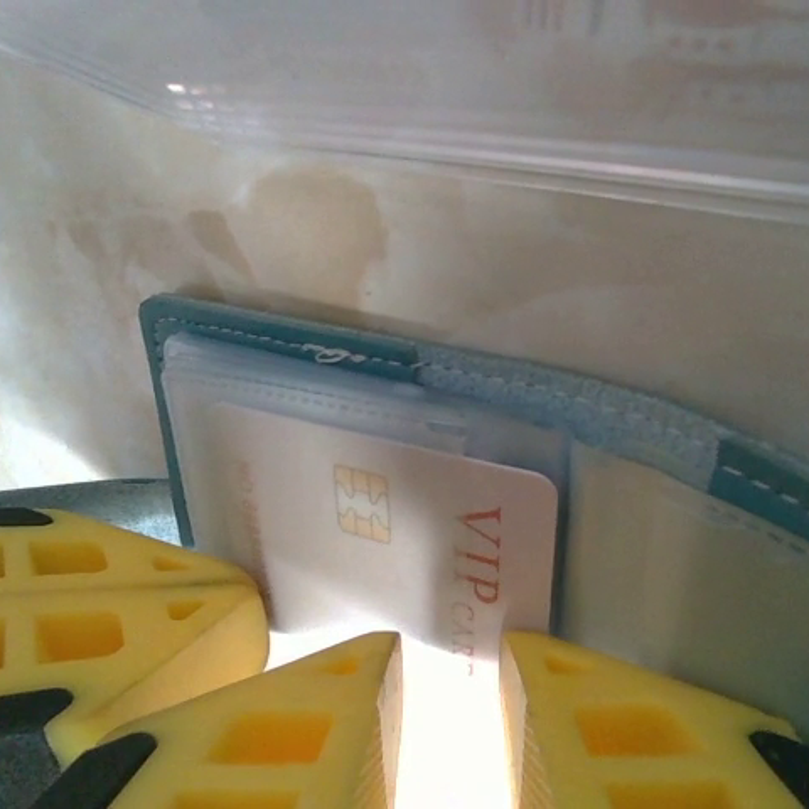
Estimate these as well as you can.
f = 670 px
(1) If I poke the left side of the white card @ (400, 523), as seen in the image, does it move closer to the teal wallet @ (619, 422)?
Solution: yes
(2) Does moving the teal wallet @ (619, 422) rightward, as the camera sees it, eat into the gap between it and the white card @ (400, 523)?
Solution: no
